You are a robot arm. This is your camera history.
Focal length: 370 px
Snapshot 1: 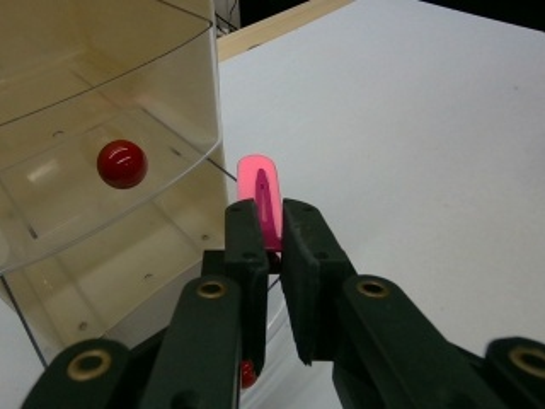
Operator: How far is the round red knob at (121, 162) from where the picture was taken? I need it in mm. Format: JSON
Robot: {"result_mm": 123}
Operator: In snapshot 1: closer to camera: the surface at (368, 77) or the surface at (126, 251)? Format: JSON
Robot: {"result": "surface at (126, 251)"}
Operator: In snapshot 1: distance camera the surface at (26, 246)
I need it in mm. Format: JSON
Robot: {"result_mm": 144}
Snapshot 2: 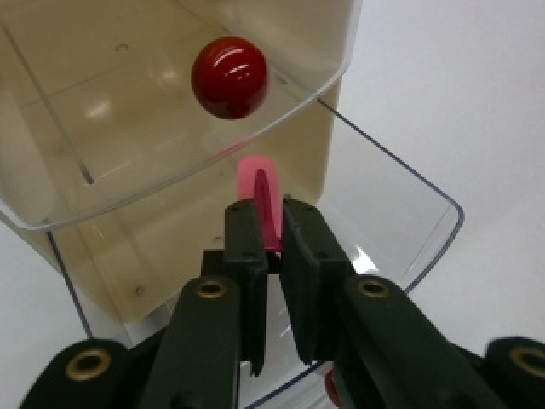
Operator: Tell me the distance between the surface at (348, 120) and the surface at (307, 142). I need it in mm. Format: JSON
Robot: {"result_mm": 99}
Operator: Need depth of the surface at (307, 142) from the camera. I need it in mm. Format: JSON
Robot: {"result_mm": 187}
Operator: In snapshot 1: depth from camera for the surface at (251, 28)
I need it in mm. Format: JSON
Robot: {"result_mm": 564}
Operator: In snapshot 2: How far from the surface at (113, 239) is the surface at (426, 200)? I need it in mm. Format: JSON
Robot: {"result_mm": 185}
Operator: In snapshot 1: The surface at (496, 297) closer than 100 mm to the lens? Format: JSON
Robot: {"result": false}
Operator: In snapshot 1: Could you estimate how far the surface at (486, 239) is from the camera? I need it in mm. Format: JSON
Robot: {"result_mm": 282}
